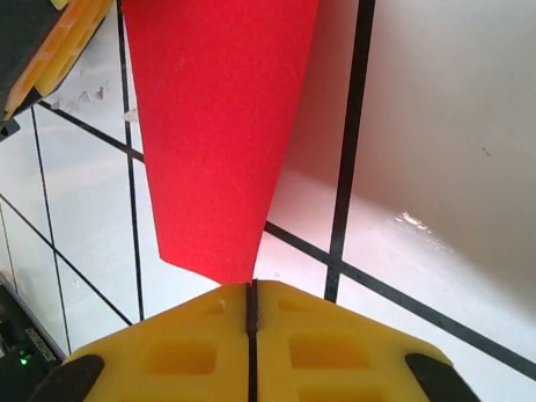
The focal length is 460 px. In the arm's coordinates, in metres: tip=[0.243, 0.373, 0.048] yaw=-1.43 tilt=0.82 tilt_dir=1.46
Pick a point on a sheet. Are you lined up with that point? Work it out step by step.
Sheet: pixel (220, 87)
Spot straight below the gripper: (352, 243)
Error right in the picture ~ -0.042 m
Error up in the picture ~ 0.036 m
Picture right, in the arm's axes = (cos(yaw), sin(yaw)) = (cos(-1.43), sin(-1.43)) = (0.140, -0.990)
Picture up, in the arm's axes = (-sin(yaw), cos(yaw)) = (0.990, 0.140)
Move = error right * picture right + error up * picture up = -0.042 * (0.140, -0.990) + 0.036 * (0.990, 0.140) = (0.030, 0.047) m
Target = tip + move = (0.243, 0.373) + (0.030, 0.047) = (0.273, 0.420) m
Distance to move = sqrt(0.030**2 + 0.047**2) = 0.056 m
Lined up (within 0.02 m)? 0.056 >= 0.02, so no
